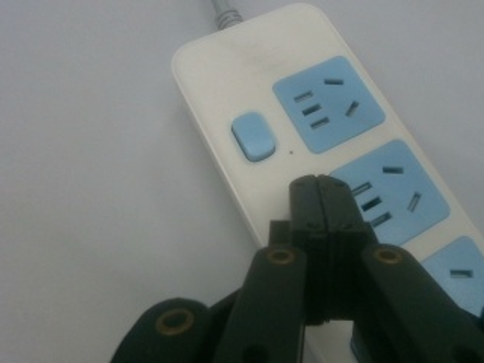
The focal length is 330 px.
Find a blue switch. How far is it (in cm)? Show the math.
Pixel: (250, 129)
Endpoints: (238, 144), (270, 128)
Apparent size = √((270 - 238)² + (144 - 128)²) = 36 px
True size ≈ 1.3 cm
Distance = focal length · true size / apparent size = 330 · 1.3 / 36 = 11.9 cm
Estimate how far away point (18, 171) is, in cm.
14.0
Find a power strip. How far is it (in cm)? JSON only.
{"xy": [295, 117], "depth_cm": 12.4}
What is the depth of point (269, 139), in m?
0.119
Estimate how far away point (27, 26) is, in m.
0.162
